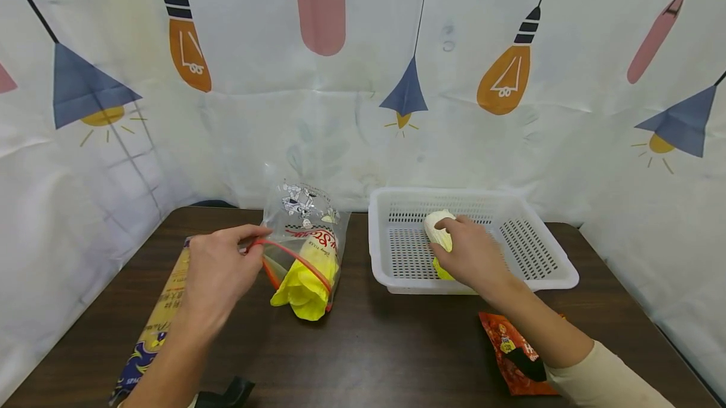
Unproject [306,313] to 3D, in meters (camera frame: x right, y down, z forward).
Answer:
(-0.094, 0.202, 0.467)

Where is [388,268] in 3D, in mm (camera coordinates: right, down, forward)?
(54, 148, 571)

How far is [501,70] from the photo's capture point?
444 millimetres

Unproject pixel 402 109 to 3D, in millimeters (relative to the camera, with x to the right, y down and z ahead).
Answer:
(71, -190, 493)

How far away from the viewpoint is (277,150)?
1.975 ft

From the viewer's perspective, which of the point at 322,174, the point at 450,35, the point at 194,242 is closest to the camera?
the point at 194,242

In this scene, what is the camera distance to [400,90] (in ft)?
1.58

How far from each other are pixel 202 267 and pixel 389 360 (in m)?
0.32

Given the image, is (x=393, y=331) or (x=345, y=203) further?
(x=345, y=203)

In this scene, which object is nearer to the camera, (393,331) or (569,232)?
(393,331)

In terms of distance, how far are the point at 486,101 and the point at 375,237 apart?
1.097 ft

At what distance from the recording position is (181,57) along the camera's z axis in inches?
18.88

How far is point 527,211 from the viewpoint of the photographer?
57.5 cm

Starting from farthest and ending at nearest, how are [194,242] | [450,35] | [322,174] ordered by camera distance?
[322,174]
[450,35]
[194,242]

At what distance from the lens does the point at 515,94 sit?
1.585 ft

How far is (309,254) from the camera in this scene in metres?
0.49

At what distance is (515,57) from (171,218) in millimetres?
799

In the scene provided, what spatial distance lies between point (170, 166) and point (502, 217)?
2.497 feet

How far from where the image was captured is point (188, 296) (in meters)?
0.30

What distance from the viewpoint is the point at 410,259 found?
59.1cm

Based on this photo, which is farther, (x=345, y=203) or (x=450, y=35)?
(x=345, y=203)

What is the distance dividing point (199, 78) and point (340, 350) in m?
0.56

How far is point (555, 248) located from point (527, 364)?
0.24 meters
